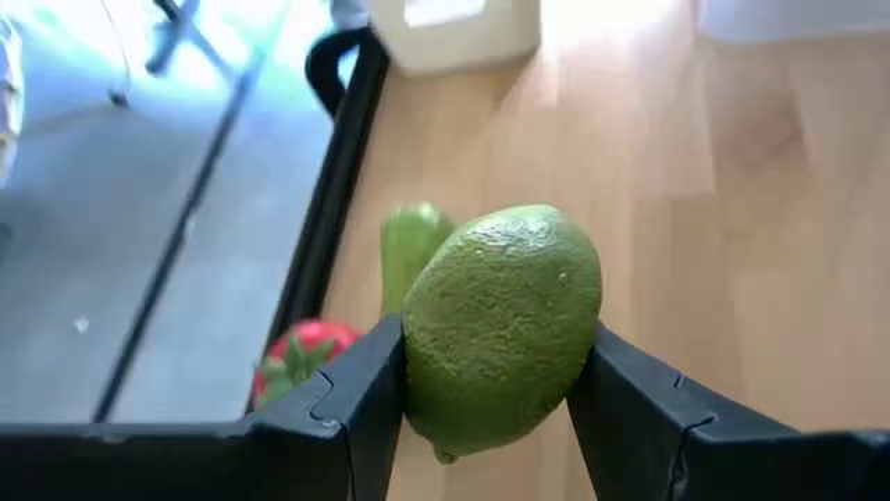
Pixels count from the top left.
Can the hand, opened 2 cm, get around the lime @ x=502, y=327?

No

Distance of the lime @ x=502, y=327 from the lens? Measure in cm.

Approximately 8.4 cm

